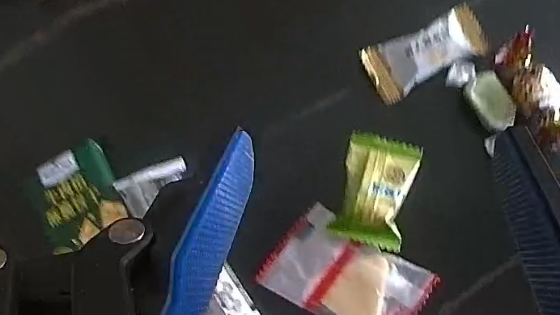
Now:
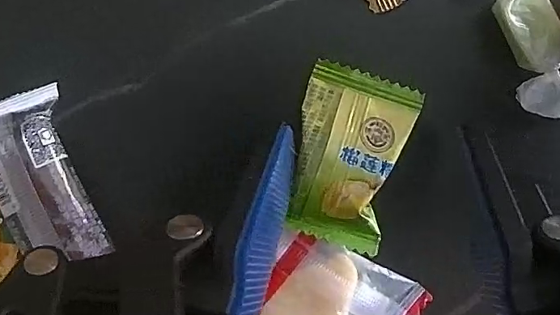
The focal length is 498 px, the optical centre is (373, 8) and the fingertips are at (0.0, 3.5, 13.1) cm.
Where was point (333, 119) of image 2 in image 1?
[365, 166]
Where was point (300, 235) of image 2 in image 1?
[350, 240]
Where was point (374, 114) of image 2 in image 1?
[391, 162]
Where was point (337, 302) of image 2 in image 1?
[377, 285]
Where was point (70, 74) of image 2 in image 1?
[187, 152]
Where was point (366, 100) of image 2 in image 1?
[386, 154]
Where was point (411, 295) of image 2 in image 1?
[426, 280]
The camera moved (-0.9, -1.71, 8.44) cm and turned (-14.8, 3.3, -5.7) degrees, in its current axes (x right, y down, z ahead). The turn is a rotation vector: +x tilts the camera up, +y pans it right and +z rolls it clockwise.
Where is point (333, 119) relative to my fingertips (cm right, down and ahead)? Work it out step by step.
Match in image 1: (365, 166)
Lens distortion: small
Without the rotation = (365, 166) rotated by (14.8, -3.3, 5.7) degrees = (328, 30)
Disparity in y = 30 - 119 = -89 px
Pixels from centre = 30 - 8 = 22 px
Depth = (focal length * move down - pixels from centre * move ahead) / disparity = (498 * (-1.71) - 22 * 8.44) / (-89) = (-851.58 - 185.68) / (-89) = -1037.26 / (-89) = 11.7 cm
Right of the camera = (x - centre x) * depth / focal length = (333 - 373) * 11.7 / 498 = -0.9 cm
Down from the camera = (y - centre y) * depth / focal length = (119 - 8) * 11.7 / 498 = 2.6 cm
From the fingertips = (right, down, depth) - fingertips = (-0.9, 2.6, 11.7) - (0.0, 3.5, 13.1) = (-0.9, -0.9, -1.4) cm
Between the fingers? maybe
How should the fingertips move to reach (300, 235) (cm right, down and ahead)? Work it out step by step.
Match in image 1: (350, 240)
Lens distortion: large, but it has little effect on this depth
Without the rotation = (350, 240) rotated by (14.8, -3.3, 5.7) degrees = (309, 94)
Disparity in y = 94 - 235 = -141 px
Pixels from centre = 94 - 8 = 86 px
Depth = (focal length * move down - pixels from centre * move ahead) / disparity = (498 * (-1.71) - 86 * 8.44) / (-141) = (-851.58 - 725.84) / (-141) = -1577.42 / (-141) = 11.2 cm
Right of the camera: about -1.8 cm
Down from the camera: about 5.5 cm
From the fingertips = (right, down, depth) - fingertips = (-1.8, 5.5, 11.2) - (0.0, 3.5, 13.1) = (-1.8, 2.0, -1.9) cm
Between the fingers? maybe
